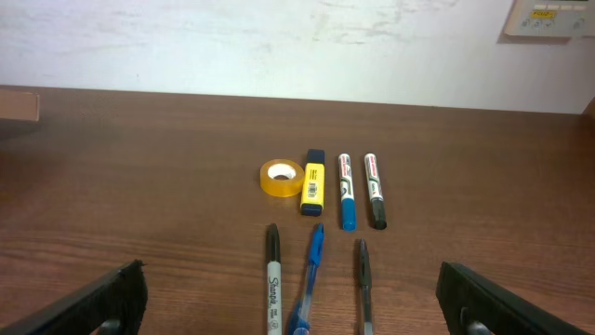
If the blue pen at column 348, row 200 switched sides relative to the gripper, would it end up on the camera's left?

yes

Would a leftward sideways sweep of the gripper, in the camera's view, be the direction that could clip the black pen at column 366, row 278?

no

